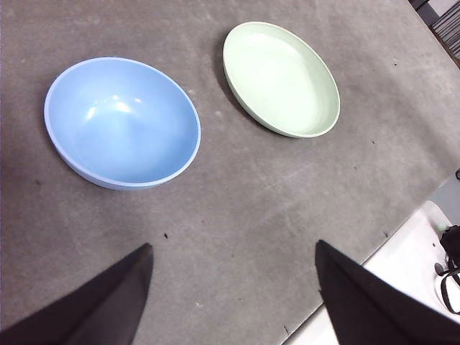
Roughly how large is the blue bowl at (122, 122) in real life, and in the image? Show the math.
True size ≈ 13.8 cm
Opposite edges: (44, 123), (199, 123)
Size in the image = 199 - 44 = 155 px
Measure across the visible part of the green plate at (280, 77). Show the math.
True size ≈ 19.9 cm
Opposite edges: (230, 31), (329, 130)
Size in the image = √((329 - 230)² + (130 - 31)²) = 140 px
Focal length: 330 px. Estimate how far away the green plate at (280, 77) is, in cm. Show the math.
Depth = focal length · true size / size in the image = 330 · 19.9 / 140 = 46.9 cm
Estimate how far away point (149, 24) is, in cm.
43.2
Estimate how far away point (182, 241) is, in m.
0.330
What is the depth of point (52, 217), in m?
0.287
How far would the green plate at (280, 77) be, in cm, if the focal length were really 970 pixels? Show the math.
Depth = focal length · true size / size in the image = 970 · 19.9 / 140 = 137.9 cm
